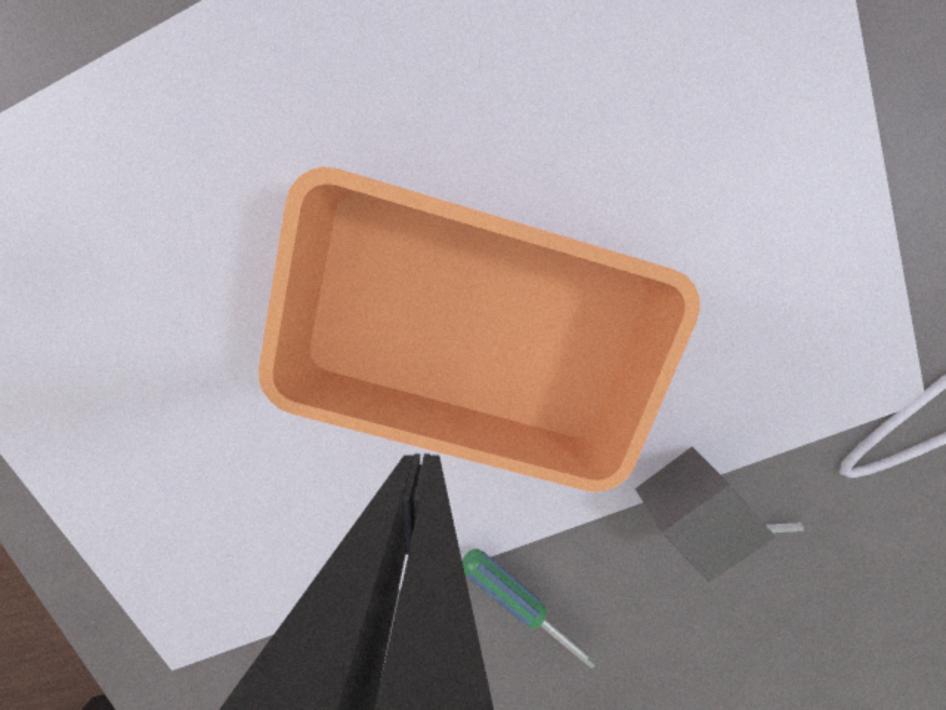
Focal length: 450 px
### Figure out the distance from the fingertips to the cube. (in cm)
21.5 centimeters

### Measure how far the bin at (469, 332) is from the gripper's fingertips. (in cm)
16.2 centimeters

### Measured only along the gripper's pointing direction, how far away from the fingertips is point (929, 145)? (in cm)
16.0 centimeters

### Quick one: lateral offset from the jaws to the screwdriver? (in cm)
4.9 centimeters to the right

### How far away along the pointing direction is the screwdriver from the gripper fingertips? (in cm)
14.8 centimeters

### What left-right and up-down translation of the end effector aligns it with point (929, 145), leaving depth alone? (in cm)
28.9 centimeters to the right / 12.9 centimeters up

### what in-plane offset gets the end effector aligned with point (120, 321) in the wrist cam view
(in cm)
21.9 centimeters to the left / 2.1 centimeters up

### How far to the side of the end effector does point (123, 169) lie? (in cm)
19.7 centimeters to the left

